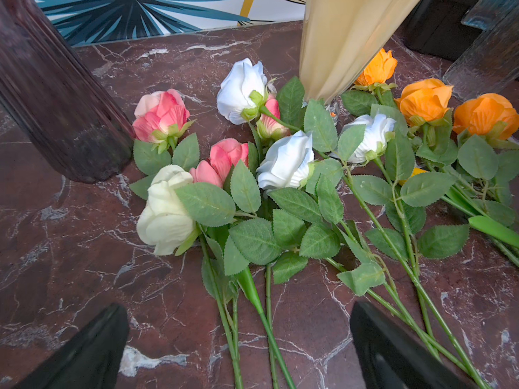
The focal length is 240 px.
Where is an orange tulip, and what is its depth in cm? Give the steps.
Location: (490, 109)
Opposite edges: (485, 134), (491, 93)
Apparent size = √((491 − 485)² + (134 − 93)²) = 41 px
Actual size ≈ 5.7 cm
Distance from the camera = focal length × actual size ÷ apparent size = 240 × 5.7 ÷ 41 = 33.4 cm
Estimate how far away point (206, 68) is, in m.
0.406
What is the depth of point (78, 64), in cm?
22.7
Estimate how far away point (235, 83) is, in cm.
29.1
